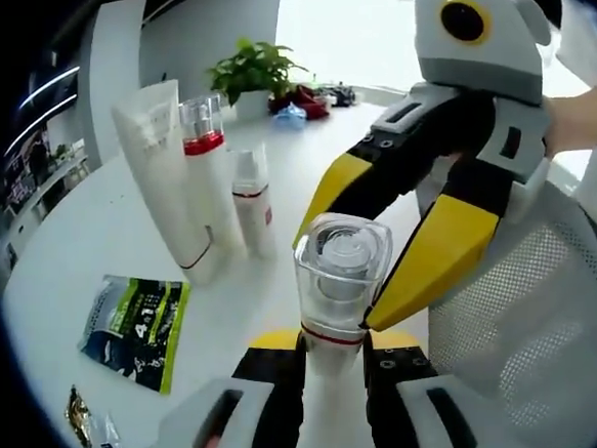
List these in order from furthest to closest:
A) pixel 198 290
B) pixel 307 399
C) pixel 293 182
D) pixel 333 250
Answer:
pixel 293 182
pixel 198 290
pixel 307 399
pixel 333 250

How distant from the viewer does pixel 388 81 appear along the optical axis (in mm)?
1598

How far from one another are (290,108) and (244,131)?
0.554 feet

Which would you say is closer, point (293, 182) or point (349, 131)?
point (293, 182)

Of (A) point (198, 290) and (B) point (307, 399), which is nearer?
(B) point (307, 399)

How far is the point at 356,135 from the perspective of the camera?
24.22 inches

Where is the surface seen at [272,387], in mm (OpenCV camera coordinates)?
(-11, 54, 58)

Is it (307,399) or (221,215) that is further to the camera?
(221,215)

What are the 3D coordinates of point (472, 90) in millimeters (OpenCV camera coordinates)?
(90, -76, 71)

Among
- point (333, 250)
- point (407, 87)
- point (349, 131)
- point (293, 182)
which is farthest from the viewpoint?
point (407, 87)

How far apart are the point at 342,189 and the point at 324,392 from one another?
142mm

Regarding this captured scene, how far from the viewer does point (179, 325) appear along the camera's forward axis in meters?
0.165

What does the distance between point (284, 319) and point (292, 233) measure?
0.113m

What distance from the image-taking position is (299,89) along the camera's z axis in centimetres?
76.4

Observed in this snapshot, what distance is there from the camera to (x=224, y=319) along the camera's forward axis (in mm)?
174

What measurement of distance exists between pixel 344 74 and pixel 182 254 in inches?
85.08

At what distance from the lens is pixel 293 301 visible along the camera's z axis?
189mm

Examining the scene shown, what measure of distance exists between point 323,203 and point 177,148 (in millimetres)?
127

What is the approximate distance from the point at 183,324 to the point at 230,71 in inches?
34.36

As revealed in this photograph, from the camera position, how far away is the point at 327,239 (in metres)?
0.066

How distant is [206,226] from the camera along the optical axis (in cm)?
19.3

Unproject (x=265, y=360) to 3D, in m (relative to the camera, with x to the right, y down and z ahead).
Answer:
(-0.015, 0.054, 0.074)

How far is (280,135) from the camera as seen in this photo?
0.603 meters
